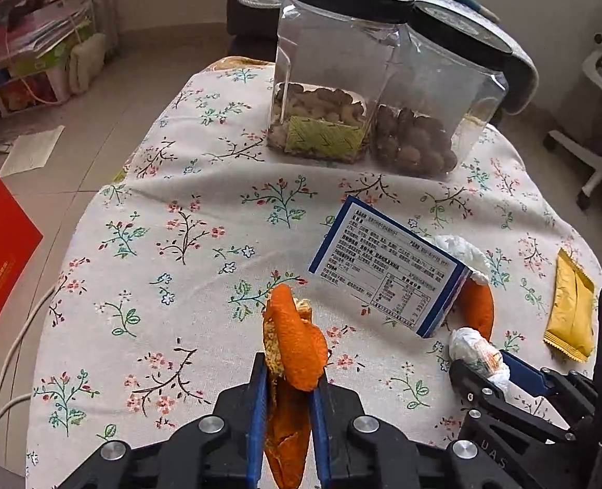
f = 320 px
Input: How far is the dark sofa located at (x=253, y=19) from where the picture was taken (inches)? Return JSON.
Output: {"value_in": 16.5}
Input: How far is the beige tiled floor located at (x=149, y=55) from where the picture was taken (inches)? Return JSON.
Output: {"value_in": 35.3}
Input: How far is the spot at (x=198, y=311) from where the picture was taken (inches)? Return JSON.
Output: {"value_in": 7.7}
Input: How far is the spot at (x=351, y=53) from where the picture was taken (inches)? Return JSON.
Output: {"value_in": 7.6}
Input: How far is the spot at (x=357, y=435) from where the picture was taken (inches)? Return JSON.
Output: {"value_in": 2.7}
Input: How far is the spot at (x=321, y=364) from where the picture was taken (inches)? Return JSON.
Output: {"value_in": 3.7}
